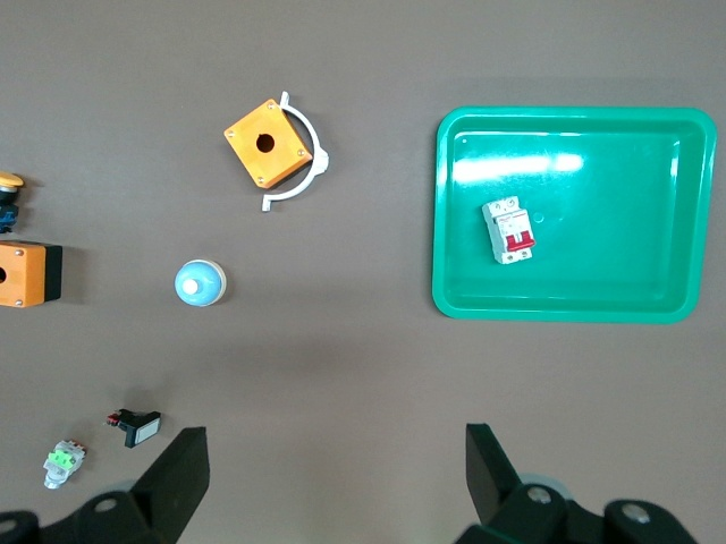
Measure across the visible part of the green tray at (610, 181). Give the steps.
True span ≈ 26.1 cm
Edges: (571, 320), (576, 108)
Span in pixels = √((576 - 571)² + (320 - 108)²) = 212 px
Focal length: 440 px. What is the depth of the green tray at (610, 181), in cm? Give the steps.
Distance from the camera = focal length · true span / span in pixels = 440 · 26.1 / 212 = 54.2 cm
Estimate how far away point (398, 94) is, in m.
0.558
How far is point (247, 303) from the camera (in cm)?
60.5
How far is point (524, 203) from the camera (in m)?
0.566
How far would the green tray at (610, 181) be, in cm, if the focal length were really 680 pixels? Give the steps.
Distance from the camera = focal length · true span / span in pixels = 680 · 26.1 / 212 = 83.7 cm
